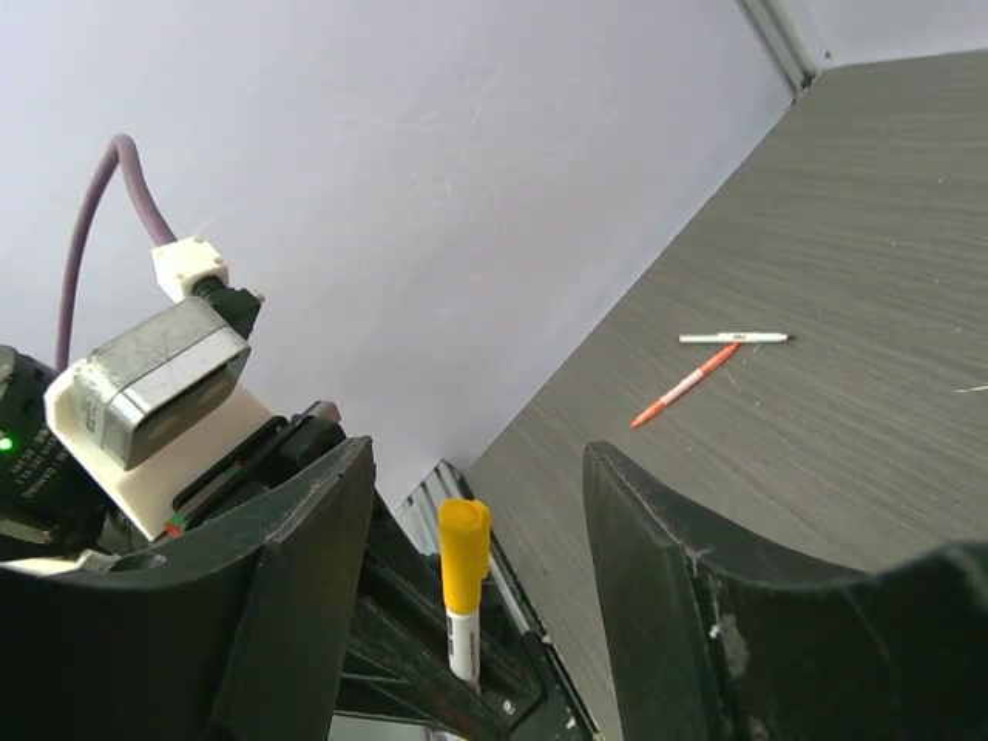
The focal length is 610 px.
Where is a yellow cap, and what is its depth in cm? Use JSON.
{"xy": [465, 521], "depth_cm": 15.7}
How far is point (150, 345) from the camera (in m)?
0.165
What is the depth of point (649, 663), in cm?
9.1
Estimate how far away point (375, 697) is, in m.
0.219
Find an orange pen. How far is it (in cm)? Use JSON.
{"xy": [726, 354], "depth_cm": 60.0}
